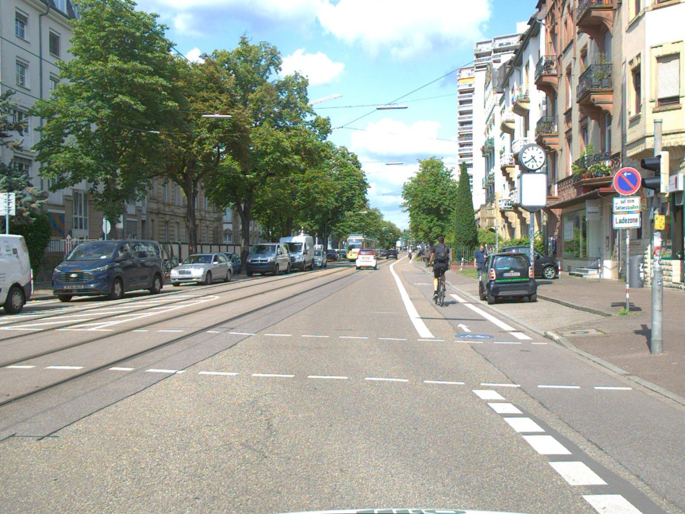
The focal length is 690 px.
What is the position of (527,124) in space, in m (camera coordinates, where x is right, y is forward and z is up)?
(13.55, 49.96, 9.29)

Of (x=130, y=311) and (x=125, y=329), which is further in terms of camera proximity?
(x=130, y=311)

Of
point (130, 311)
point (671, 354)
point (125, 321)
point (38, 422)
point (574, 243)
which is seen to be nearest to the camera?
point (38, 422)

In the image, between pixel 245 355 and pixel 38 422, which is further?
pixel 245 355

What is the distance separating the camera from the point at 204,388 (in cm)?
772

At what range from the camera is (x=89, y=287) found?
22.4 metres

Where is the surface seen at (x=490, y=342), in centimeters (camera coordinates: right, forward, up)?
(253, 1171, -139)

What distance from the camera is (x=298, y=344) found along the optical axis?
11405mm

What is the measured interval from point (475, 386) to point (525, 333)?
573cm

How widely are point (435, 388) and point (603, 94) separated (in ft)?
82.2

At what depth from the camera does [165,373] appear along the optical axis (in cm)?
857

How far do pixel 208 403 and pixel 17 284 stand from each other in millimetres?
13506

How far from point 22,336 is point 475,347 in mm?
7974

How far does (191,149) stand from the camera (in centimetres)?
4123

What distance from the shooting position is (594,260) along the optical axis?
109 ft

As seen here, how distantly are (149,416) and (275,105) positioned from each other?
4854cm

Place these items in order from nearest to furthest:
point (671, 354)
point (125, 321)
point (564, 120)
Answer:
point (671, 354) → point (125, 321) → point (564, 120)

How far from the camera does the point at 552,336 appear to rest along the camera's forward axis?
41.6 feet

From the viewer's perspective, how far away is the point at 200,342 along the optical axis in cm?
1161

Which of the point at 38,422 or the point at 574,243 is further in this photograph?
the point at 574,243

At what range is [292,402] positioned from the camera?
6888 mm

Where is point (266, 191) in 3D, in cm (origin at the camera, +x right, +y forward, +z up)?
(-587, 5361, 484)

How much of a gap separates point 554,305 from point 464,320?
4.41 metres
